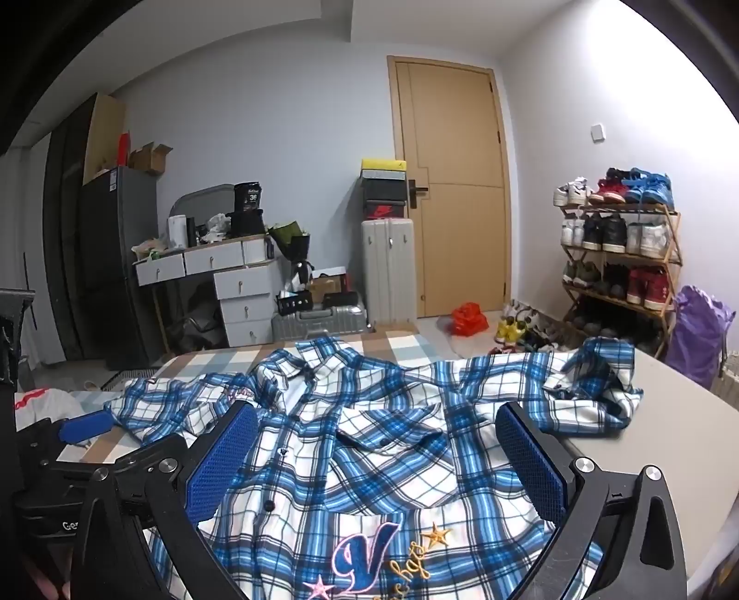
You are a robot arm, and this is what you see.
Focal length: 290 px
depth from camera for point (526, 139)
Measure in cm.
158.4 centimetres.

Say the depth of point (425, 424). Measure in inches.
11.6 inches.

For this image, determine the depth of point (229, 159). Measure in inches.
59.2 inches.

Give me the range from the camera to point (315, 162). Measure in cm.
162.6 centimetres.

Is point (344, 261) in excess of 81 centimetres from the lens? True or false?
True.

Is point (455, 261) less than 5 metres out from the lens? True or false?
True.

